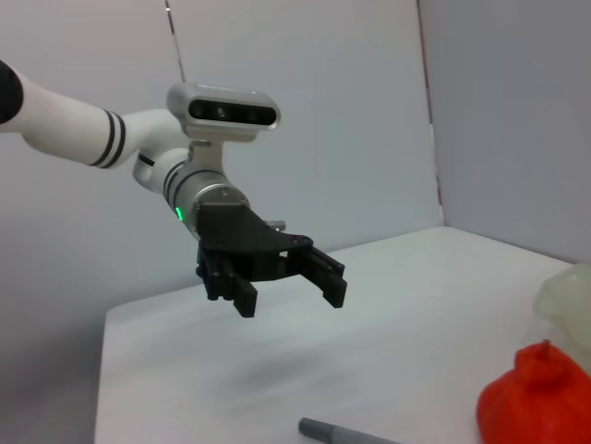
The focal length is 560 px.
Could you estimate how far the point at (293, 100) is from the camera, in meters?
That's 0.909 meters.

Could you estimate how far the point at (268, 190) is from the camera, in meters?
That's 0.926 meters.

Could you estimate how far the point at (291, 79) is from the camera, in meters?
That's 0.902 meters.

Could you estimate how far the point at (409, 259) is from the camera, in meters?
That's 0.866 meters.

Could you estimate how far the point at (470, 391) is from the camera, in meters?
That's 0.487 meters.

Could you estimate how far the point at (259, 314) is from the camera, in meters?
That's 0.735 meters.

